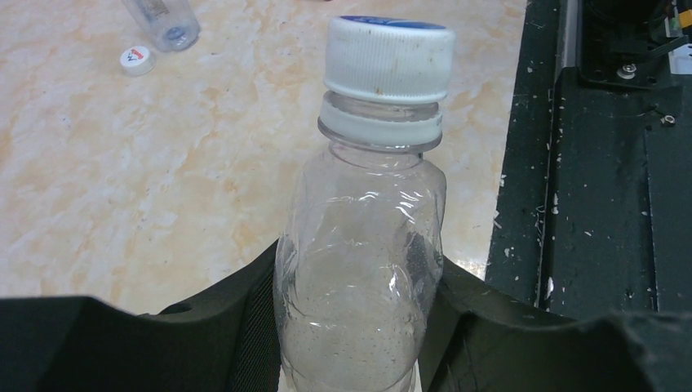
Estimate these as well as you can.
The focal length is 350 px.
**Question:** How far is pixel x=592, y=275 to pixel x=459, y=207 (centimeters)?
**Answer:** It comes to 9.7cm.

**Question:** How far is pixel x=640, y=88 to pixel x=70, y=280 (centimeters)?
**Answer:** It comes to 48.3cm.

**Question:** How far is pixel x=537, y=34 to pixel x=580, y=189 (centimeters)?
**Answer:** It comes to 20.0cm.

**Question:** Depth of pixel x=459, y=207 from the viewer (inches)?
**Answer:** Approximately 10.5in.

